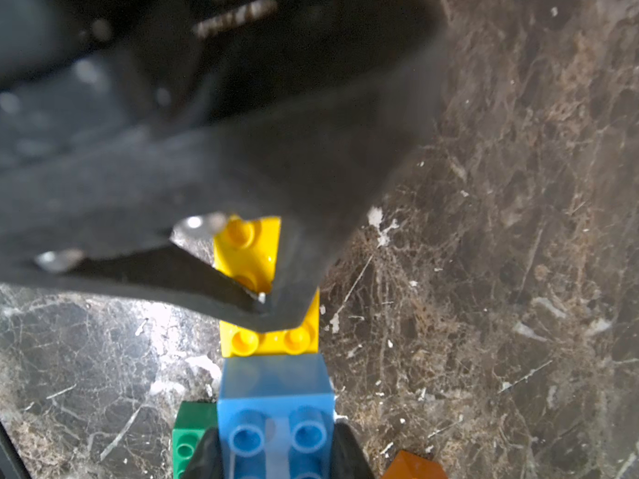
The yellow brick near (245,246) lies ahead of the gripper tips, along the gripper axis, by 0.022 m.
Of the blue brick near (276,403) and the green brick near (196,416), the fingertips are closer to the blue brick.
The planar move that aligns the end effector with the yellow brick near (245,246) is 0.010 m left and 0.052 m up.
